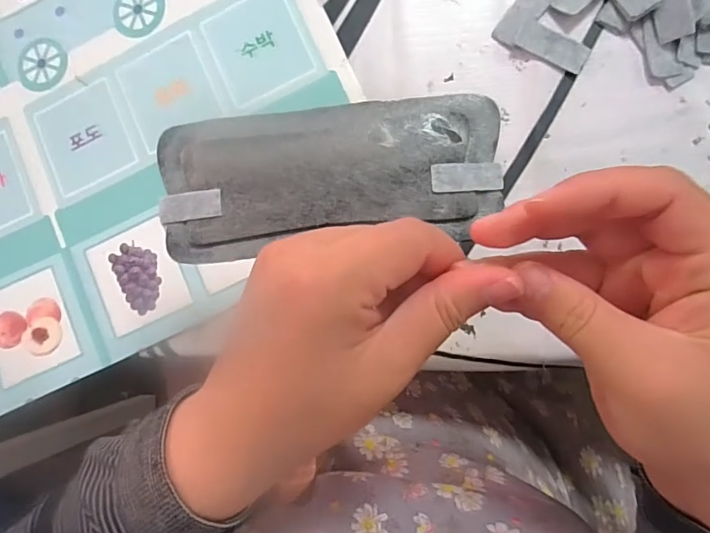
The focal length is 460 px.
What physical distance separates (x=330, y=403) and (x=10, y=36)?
38.3 cm

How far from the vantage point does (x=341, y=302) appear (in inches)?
5.88

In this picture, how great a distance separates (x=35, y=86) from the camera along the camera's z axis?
345 mm

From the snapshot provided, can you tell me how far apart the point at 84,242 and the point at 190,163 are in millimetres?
96

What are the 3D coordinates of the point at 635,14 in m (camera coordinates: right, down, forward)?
(0.176, -0.158, 0.290)

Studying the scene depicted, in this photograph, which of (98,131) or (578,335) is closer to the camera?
(578,335)

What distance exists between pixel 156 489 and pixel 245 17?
299 millimetres

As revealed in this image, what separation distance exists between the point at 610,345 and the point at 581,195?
0.052 metres

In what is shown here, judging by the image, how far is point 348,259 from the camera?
154 mm

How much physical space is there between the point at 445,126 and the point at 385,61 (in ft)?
0.207

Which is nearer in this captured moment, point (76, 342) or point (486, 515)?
point (486, 515)

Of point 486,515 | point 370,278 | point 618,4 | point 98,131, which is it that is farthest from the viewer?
point 98,131

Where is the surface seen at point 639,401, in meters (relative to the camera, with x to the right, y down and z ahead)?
(0.095, 0.045, 0.154)

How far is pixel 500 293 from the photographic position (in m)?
0.163

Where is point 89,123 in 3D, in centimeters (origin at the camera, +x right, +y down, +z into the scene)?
(-19.2, -10.4, 33.7)

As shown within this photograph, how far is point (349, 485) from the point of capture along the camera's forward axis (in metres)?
0.276

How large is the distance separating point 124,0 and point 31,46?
79 mm

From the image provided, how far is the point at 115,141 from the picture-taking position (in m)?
0.332

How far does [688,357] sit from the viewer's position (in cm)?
15.0

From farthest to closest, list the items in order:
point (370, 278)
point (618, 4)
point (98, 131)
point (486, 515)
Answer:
point (98, 131) → point (618, 4) → point (486, 515) → point (370, 278)

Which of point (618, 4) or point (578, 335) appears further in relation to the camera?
point (618, 4)

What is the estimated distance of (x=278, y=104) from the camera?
0.315m

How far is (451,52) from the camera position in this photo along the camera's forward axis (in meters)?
0.314
